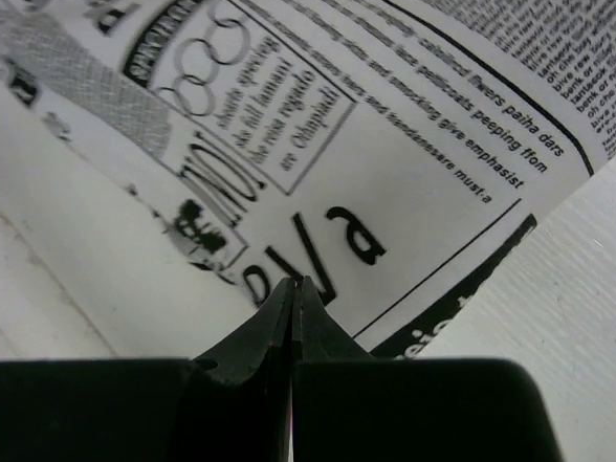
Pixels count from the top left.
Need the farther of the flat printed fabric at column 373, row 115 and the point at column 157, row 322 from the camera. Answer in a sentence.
Of the flat printed fabric at column 373, row 115 and the point at column 157, row 322, the camera is farther from the point at column 157, row 322.
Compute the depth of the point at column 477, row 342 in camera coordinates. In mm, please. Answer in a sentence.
From the viewpoint of this photo, the point at column 477, row 342 is 195 millimetres away.
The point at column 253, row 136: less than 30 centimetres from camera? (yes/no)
yes
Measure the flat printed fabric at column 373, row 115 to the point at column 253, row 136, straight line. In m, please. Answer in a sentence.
Between the flat printed fabric at column 373, row 115 and the point at column 253, row 136, the distance is 0.056 metres.
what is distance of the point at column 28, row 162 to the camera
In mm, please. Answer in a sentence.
In this image, the depth of the point at column 28, row 162 is roughly 304 millimetres.
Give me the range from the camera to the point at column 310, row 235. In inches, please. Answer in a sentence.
In this image, the depth of the point at column 310, row 235 is roughly 7.5 inches.
